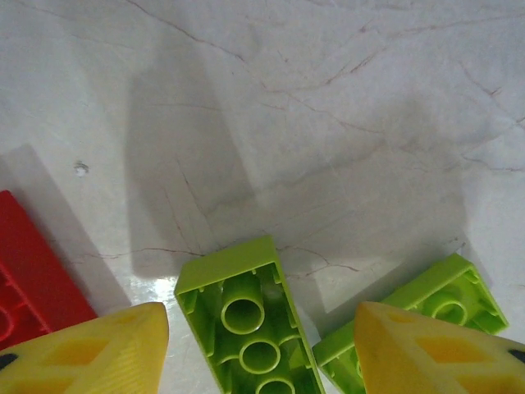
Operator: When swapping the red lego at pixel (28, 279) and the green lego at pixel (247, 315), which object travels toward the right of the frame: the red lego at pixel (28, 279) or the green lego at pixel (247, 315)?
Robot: The red lego.
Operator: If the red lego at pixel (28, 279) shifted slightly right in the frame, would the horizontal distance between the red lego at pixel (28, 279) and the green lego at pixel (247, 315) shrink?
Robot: Yes.
